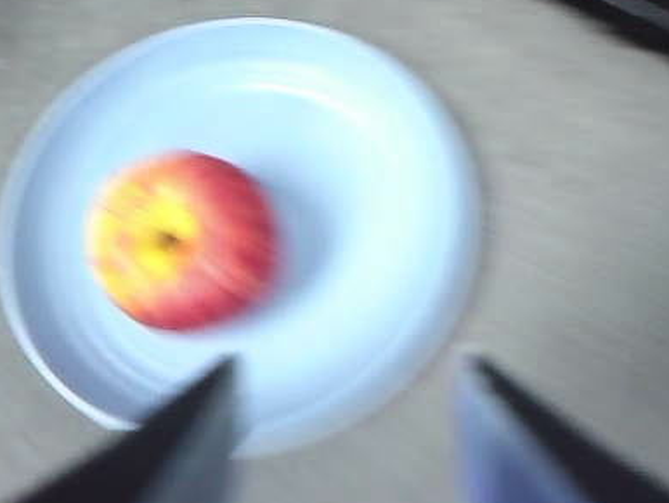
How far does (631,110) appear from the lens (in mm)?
367

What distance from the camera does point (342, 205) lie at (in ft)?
1.170

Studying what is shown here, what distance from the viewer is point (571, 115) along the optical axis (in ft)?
1.211

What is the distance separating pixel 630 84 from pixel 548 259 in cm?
9.9

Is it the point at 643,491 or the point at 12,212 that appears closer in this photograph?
the point at 643,491

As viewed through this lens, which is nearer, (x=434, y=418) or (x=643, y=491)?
(x=643, y=491)

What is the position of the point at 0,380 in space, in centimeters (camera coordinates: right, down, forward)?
(-14.3, 5.5, 34.4)

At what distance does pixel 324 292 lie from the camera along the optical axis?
1.129 feet

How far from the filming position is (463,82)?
1.243 ft

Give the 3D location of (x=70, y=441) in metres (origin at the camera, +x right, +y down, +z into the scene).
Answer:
(-0.109, 0.078, 0.331)

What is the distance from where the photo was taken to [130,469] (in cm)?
9.1

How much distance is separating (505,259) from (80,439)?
19.7cm

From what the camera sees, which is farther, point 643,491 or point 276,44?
point 276,44

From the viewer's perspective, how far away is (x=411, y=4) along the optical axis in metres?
0.394

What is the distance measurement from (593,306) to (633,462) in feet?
0.215

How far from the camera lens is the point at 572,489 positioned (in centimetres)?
8.7

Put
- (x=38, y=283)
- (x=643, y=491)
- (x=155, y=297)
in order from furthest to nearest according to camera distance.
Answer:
(x=38, y=283)
(x=155, y=297)
(x=643, y=491)

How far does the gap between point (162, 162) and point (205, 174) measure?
0.060 feet

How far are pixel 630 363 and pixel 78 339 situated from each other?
0.232 metres

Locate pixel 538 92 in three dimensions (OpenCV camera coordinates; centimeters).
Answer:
(9.9, -7.7, 37.4)

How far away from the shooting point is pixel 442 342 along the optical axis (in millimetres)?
341

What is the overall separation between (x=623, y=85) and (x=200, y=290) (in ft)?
0.745

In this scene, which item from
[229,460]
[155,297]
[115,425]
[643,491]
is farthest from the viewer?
[115,425]
